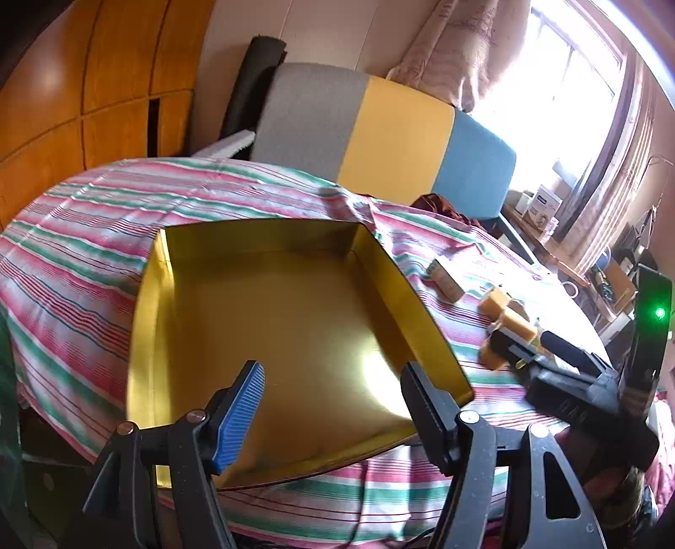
> What is the distance between pixel (424, 104) and the open gold tin located at (274, 317), measured point to point (metres)? Tell me briefly.
About 1.035 m.
> is the open gold tin located at (274, 317) behind pixel (541, 286) depth-wise
True or false?
False
> I want the one farther from the camera, pixel (509, 210) or pixel (424, 104). Answer in a sentence.
Pixel (509, 210) is more distant.
> Report the depth value at pixel (220, 384). I need it in metres. Answer in a sentence.
The camera is 0.206 m from pixel (220, 384).
